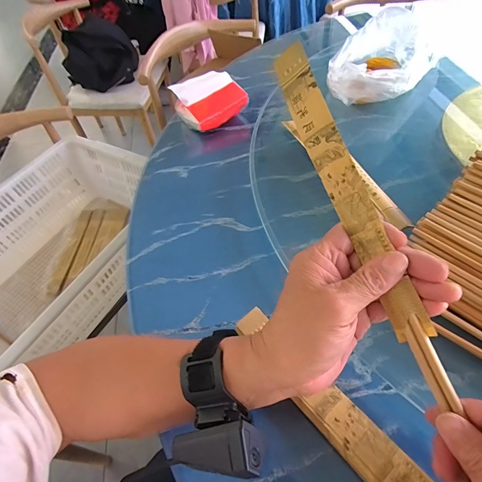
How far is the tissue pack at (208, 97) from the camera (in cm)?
58.9
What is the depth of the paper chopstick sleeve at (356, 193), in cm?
25.6
